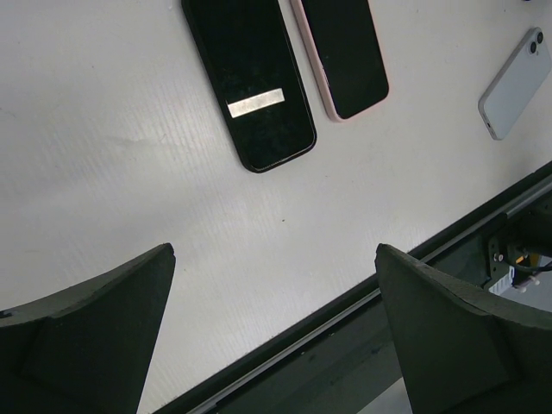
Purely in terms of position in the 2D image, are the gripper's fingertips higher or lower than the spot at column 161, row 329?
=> higher
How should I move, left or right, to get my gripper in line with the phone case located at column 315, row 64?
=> right
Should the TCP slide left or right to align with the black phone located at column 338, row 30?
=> right
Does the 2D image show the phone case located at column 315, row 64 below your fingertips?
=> no
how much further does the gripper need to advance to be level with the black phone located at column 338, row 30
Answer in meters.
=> 0.234 meters
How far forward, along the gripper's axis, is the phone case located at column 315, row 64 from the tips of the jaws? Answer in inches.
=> 8.3 inches
